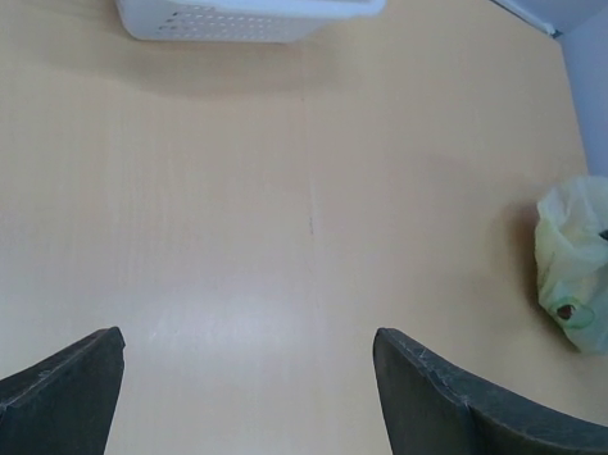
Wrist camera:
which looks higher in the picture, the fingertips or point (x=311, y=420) The fingertips are higher in the picture.
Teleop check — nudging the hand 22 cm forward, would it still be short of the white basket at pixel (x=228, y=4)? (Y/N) Y
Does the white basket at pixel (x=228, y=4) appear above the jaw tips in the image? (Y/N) Y.
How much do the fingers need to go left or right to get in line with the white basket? About 2.1 cm to the left.
